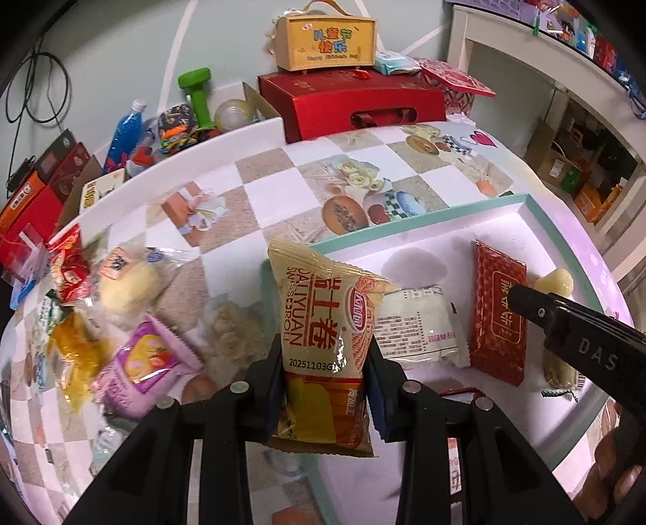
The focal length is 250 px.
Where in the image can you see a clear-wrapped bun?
(129, 283)

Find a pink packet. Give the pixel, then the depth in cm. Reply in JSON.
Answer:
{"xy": [141, 364], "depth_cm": 13.1}

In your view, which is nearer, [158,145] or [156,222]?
[156,222]

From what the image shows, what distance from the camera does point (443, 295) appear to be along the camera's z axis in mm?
161

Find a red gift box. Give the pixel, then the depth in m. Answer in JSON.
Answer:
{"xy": [355, 101], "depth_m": 0.337}

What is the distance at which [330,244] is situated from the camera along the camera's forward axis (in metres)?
0.179

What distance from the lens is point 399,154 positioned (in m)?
0.272

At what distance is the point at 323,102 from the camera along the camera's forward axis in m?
0.322

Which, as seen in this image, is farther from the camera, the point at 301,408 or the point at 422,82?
the point at 422,82

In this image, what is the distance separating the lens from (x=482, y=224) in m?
0.211

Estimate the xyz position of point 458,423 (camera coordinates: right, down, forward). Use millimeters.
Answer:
(44, 47, 61)

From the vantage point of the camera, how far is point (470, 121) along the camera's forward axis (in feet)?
1.466

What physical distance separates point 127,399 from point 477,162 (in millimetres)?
448

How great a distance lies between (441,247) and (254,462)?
8.86 inches

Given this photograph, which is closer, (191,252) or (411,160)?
(191,252)

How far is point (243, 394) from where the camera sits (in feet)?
0.236

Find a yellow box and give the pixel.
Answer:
(327, 40)

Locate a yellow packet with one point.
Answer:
(77, 351)

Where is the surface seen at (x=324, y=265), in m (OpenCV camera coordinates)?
(0.001, -0.005, 0.105)

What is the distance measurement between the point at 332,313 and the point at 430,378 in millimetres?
105

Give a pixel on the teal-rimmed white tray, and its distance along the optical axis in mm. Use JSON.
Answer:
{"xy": [424, 220], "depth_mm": 189}

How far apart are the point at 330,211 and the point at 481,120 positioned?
112.9 cm

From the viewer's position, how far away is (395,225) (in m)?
0.184
